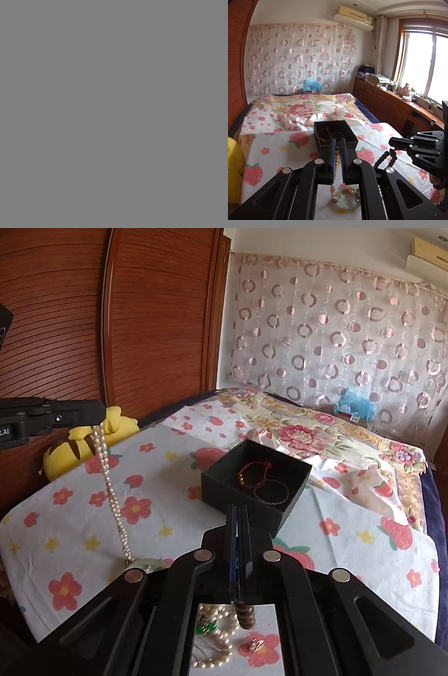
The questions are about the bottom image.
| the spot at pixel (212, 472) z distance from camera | 0.326 m |
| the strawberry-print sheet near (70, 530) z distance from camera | 0.257 m |
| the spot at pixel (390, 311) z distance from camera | 1.176 m |
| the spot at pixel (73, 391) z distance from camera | 0.734 m |
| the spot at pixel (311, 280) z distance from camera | 1.426 m |
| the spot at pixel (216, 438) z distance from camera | 0.989 m |
